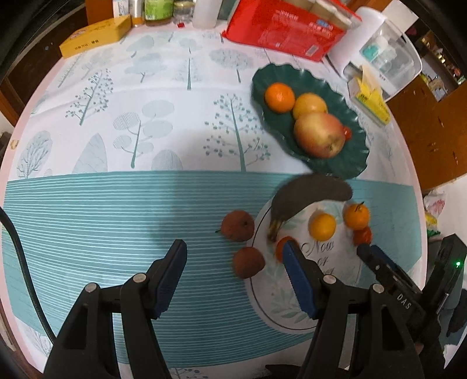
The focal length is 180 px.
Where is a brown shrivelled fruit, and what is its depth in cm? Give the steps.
Location: (248, 262)
Endpoints: (234, 272), (260, 252)
Size in the image = sqrt((260 - 234)^2 + (272 - 252)^2) = 33 px
Physical size: about 3.0 cm
Depth = focal length * physical size / size in the image = 180 * 3.0 / 33 = 16.4 cm
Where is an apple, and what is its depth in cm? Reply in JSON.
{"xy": [318, 133], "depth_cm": 17.9}
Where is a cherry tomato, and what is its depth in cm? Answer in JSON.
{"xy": [364, 236], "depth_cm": 20.4}
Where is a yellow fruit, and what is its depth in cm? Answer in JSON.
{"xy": [307, 103], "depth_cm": 20.6}
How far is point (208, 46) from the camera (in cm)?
26.3
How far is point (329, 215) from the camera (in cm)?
19.2
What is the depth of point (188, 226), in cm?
17.5
